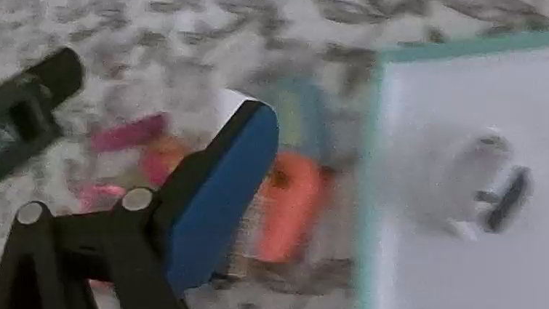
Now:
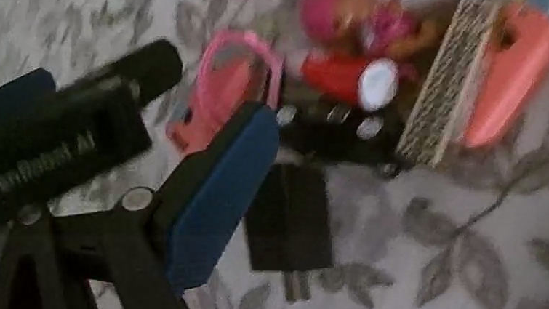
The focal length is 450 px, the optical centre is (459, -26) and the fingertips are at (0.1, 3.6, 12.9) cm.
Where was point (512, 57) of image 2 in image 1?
[287, 194]
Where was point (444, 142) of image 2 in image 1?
[246, 261]
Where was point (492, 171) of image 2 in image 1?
[290, 280]
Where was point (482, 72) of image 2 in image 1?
[266, 207]
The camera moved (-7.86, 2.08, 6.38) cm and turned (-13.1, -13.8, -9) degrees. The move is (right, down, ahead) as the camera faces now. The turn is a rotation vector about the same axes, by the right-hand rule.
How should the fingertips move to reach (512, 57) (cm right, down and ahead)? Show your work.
In image 1: (287, 194)
Lens distortion: too large to triangulate
Depth ~ 19.9 cm
Right of the camera = (x - centre x) * depth / focal length = (512 - 459) * 19.9 / 450 = 2.3 cm
Down from the camera = (y - centre y) * depth / focal length = (57 - (-26)) * 19.9 / 450 = 3.7 cm
From the fingertips = (right, down, depth) - fingertips = (2.3, 3.7, 19.9) - (0.1, 3.6, 12.9) = (2.2, 0.1, 7.0) cm
Would the fingertips close on that exact spot? no
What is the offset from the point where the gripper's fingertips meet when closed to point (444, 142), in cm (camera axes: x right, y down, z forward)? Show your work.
In image 1: (246, 261)
Lens distortion: too large to triangulate
Depth ~ 16.9 cm
Right of the camera ~ -0.6 cm
Down from the camera ~ 6.6 cm
From the fingertips = (right, down, depth) - fingertips = (-0.6, 6.6, 16.9) - (0.1, 3.6, 12.9) = (-0.7, 3.0, 4.0) cm
Would the fingertips close on that exact spot? no
